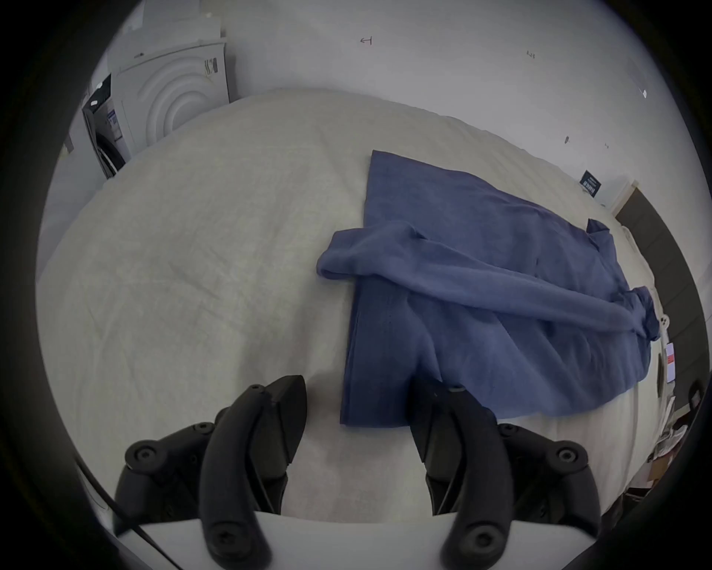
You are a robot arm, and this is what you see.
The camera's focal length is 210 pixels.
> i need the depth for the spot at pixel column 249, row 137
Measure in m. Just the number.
0.276
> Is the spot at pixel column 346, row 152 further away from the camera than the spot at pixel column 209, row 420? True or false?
True
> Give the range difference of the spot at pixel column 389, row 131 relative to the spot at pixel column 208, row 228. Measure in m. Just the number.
0.155
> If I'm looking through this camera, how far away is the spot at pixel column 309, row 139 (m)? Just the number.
0.271
